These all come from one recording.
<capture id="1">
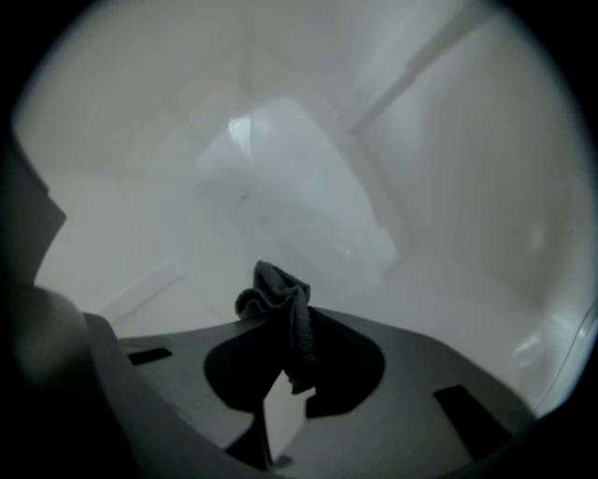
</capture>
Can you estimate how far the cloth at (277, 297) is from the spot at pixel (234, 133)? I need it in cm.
13.5 cm

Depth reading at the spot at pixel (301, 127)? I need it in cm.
9.6 cm

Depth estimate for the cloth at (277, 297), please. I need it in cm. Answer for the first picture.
10.4 cm

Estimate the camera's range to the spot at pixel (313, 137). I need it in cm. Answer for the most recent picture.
9.9 cm

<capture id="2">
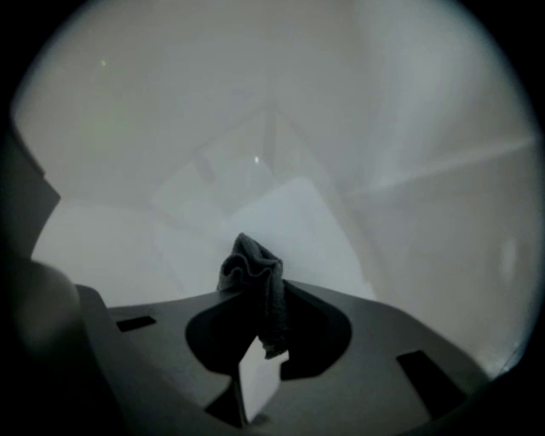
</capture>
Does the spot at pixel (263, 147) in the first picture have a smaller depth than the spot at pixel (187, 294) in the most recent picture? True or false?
true

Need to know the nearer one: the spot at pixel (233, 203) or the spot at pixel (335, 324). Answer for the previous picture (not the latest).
the spot at pixel (335, 324)

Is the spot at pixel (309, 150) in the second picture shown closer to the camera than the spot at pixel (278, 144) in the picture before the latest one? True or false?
false

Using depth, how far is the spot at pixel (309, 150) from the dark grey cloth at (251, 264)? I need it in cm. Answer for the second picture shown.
12.5 cm

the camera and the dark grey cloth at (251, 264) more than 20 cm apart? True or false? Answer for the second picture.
false

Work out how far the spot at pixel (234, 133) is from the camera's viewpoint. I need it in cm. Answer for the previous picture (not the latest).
9.1 cm

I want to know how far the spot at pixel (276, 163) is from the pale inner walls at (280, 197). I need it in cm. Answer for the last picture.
3.5 cm

